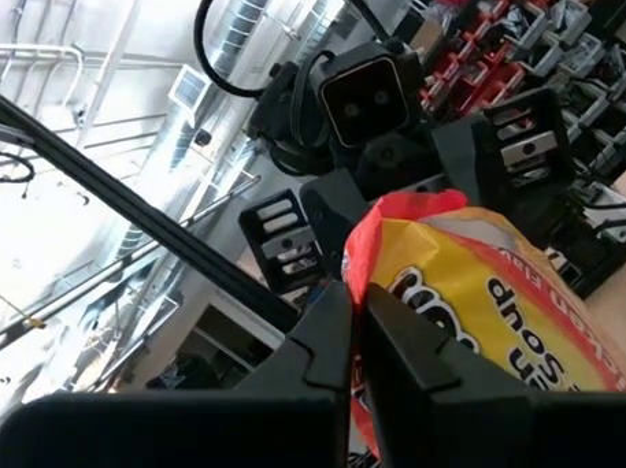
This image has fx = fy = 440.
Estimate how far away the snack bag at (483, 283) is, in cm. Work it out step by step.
Real size: about 6.9 cm
Opposite edges: (358, 226), (596, 335)
Apparent size = sqrt((596 - 358)^2 + (335 - 226)^2) = 262 px
Distance from the camera = focal length * real size / apparent size = 440 * 6.9 / 262 = 11.6 cm
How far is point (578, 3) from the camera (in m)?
1.842
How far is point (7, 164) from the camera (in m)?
2.748
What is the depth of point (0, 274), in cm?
327.5
